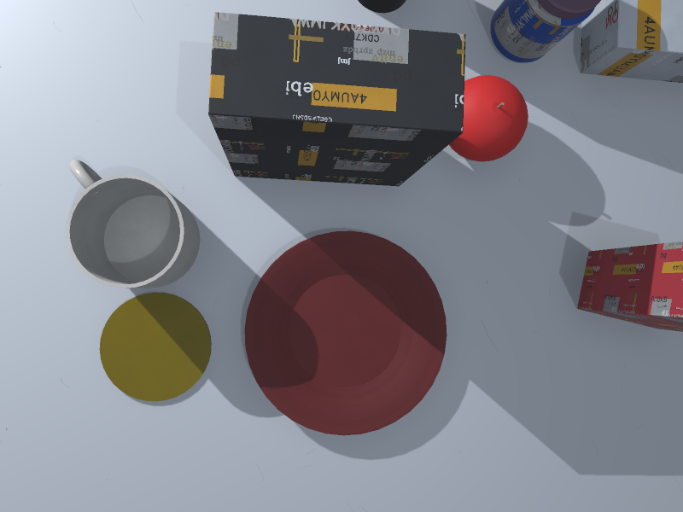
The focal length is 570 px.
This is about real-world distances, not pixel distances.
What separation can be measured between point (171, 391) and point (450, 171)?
343 mm

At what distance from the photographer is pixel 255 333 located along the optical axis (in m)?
0.529

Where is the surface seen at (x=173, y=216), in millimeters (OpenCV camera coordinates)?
(-158, -37, 540)

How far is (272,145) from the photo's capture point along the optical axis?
1.384 feet

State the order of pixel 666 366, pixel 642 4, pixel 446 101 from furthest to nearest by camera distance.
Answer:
pixel 666 366 → pixel 642 4 → pixel 446 101

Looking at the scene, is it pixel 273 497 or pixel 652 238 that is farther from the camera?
pixel 652 238

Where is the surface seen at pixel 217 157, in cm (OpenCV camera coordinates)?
(-12.0, -9.5, 55.1)

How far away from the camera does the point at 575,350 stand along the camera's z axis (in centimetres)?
57.9

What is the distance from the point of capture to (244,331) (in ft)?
1.788

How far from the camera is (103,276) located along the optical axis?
18.36 inches

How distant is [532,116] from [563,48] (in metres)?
0.081

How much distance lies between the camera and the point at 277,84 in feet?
1.166

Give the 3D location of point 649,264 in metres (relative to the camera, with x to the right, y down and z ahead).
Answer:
(0.259, 0.007, 0.482)

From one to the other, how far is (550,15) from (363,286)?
29.2cm

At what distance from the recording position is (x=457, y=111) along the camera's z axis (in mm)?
367

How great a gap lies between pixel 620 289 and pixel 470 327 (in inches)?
5.49

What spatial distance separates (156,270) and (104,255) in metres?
0.047

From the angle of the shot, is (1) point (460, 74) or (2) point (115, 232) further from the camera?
(2) point (115, 232)

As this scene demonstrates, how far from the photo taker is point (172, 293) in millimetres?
540

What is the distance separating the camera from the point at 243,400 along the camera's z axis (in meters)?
0.542

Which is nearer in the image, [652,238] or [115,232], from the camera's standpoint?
[115,232]

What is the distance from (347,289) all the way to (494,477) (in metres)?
0.236

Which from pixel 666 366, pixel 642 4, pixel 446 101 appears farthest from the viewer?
pixel 666 366
